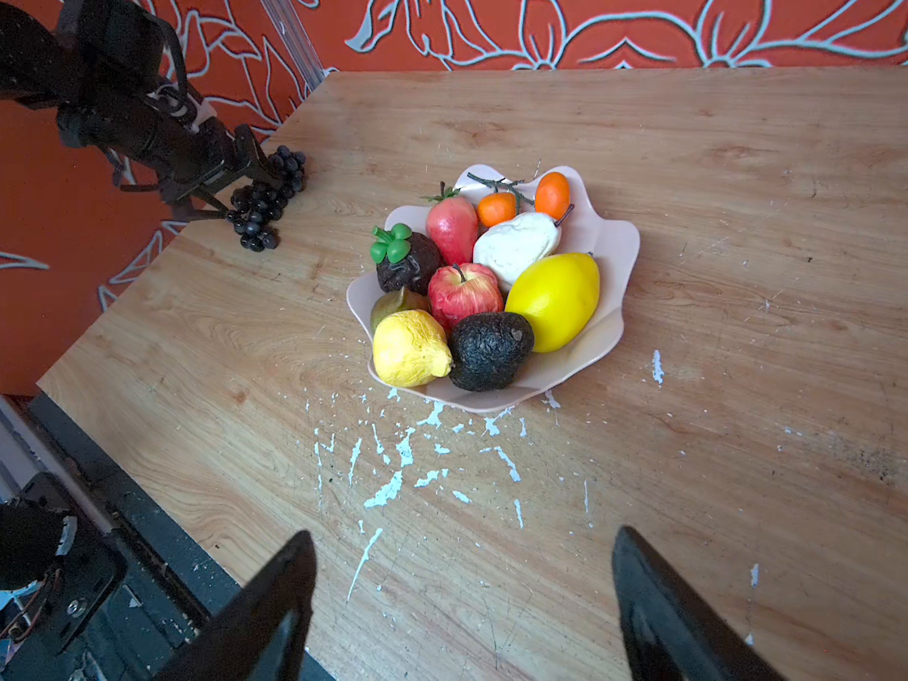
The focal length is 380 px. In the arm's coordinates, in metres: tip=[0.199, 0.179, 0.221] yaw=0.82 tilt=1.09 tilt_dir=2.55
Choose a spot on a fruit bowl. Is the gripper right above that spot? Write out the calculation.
Fruit bowl: at (629, 247)
Going straight down, the gripper lands at: (553, 582)
Error right in the image: about 0.096 m
Error up in the image: about 0.212 m
Image right, in the arm's axes = (cos(yaw), sin(yaw)) = (cos(0.82), sin(0.82)) = (0.682, 0.731)
Image up, in the arm's axes = (-sin(yaw), cos(yaw)) = (-0.731, 0.682)
Move = error right * image right + error up * image up = 0.096 * (0.682, 0.731) + 0.212 * (-0.731, 0.682) = (-0.089, 0.215) m
Goal = tip + move = (0.199, 0.179) + (-0.089, 0.215) = (0.110, 0.394) m
Length of the move = sqrt((-0.089)^2 + 0.215^2) = 0.233 m
Lined up (within 0.02 m)? 0.233 >= 0.02, so no
